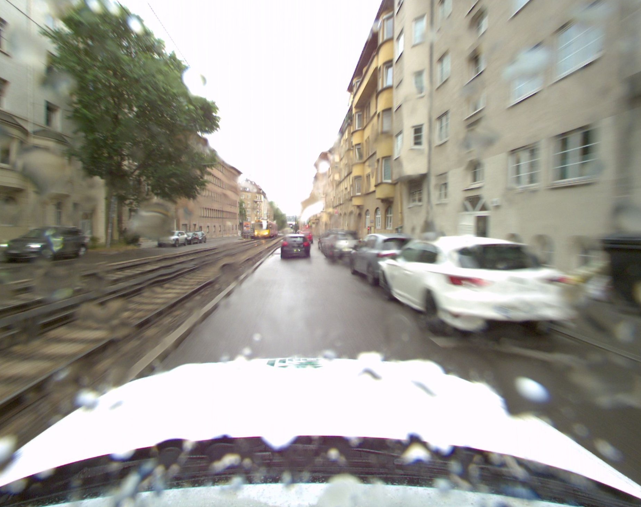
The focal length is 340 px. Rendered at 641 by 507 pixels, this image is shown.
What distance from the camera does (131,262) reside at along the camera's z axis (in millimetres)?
15065

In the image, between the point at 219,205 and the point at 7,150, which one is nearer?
the point at 7,150

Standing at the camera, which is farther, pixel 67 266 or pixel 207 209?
pixel 207 209

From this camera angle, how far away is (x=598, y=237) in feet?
21.7

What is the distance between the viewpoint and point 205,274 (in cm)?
1263

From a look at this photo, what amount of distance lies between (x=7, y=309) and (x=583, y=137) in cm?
1395

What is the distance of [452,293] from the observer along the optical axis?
16.2 feet

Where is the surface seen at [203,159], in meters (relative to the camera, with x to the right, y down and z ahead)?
(-8.46, -6.64, 23.13)

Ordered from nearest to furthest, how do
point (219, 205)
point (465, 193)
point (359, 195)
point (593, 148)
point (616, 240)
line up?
point (616, 240), point (593, 148), point (465, 193), point (359, 195), point (219, 205)

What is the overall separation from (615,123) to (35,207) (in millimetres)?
26875

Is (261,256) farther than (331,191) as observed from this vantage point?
No

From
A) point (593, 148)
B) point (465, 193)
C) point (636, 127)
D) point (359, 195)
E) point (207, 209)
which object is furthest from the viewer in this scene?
point (207, 209)

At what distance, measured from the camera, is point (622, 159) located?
731cm

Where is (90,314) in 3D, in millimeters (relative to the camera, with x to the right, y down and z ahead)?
(-4440, 1150, 6177)

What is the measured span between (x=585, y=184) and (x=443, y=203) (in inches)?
293

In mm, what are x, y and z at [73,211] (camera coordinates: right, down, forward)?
(-18483, -3073, 23402)

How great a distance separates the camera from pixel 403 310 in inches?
266

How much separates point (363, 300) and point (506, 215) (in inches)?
255

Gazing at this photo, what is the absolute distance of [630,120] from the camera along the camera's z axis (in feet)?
23.7

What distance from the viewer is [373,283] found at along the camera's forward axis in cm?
983

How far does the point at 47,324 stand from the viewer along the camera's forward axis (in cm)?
511

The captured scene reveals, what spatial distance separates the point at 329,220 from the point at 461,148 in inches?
1988

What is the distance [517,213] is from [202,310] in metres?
9.56
